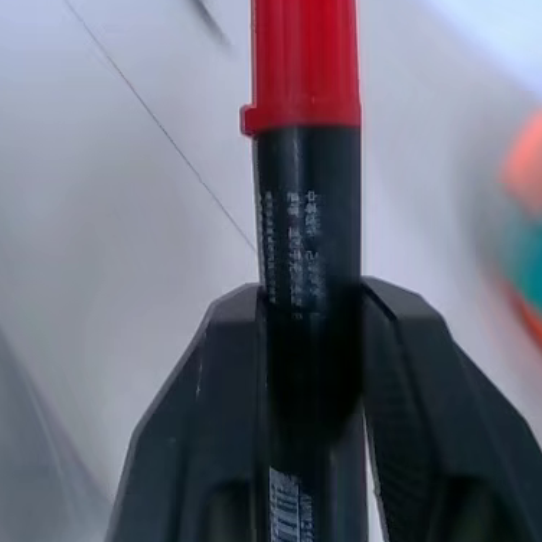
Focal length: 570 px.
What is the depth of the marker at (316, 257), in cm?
9.2
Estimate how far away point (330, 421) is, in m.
0.092
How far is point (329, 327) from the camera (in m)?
0.091
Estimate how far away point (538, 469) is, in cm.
6.3
